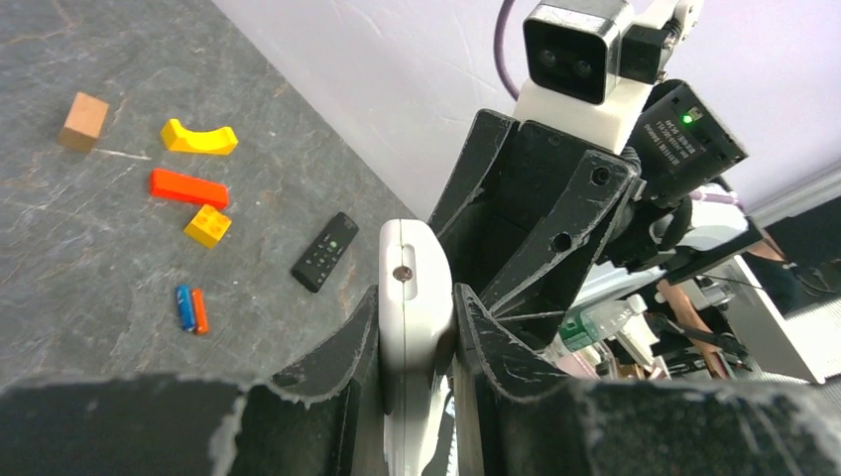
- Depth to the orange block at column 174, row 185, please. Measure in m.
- 0.432 metres
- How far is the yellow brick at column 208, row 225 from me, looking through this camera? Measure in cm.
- 43.0 centimetres
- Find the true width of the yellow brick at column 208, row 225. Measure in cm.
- 3.2 centimetres
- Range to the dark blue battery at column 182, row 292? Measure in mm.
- 386 millimetres
